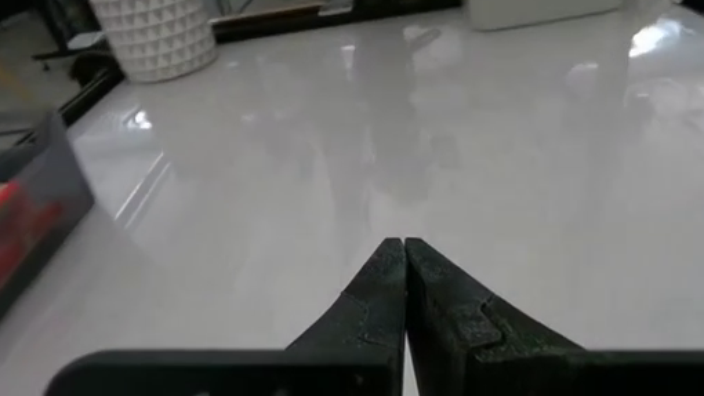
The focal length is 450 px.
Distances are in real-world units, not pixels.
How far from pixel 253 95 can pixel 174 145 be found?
0.363 ft

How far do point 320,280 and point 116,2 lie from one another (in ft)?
1.57

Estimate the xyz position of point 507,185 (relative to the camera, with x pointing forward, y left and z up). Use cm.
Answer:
(30.1, -10.6, 0.8)

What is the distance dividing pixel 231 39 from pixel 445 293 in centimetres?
70.9

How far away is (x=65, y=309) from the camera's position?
0.29 metres

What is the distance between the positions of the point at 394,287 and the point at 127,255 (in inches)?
11.54

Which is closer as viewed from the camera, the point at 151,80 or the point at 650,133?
the point at 650,133

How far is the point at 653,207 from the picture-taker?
0.26m

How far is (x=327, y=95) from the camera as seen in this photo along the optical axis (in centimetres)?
47.3

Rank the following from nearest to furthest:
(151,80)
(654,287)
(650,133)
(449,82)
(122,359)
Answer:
(122,359) < (654,287) < (650,133) < (449,82) < (151,80)

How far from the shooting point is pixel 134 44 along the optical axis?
0.57 meters

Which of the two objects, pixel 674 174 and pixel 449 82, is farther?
pixel 449 82

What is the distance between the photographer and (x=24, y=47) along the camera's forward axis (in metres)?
4.28

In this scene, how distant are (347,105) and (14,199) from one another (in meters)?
0.28

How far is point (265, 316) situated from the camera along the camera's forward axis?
0.25 m

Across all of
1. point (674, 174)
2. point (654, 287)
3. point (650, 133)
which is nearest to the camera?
point (654, 287)

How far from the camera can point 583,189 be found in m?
0.28

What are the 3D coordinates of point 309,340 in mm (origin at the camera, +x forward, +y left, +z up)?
(62, 6, -20)

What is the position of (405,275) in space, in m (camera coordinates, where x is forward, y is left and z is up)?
(0.084, -0.010, -0.015)

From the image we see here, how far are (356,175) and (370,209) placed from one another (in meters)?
0.04

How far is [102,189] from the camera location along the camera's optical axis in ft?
1.31

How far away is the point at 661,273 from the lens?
222 mm

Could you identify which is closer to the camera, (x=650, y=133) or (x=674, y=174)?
(x=674, y=174)
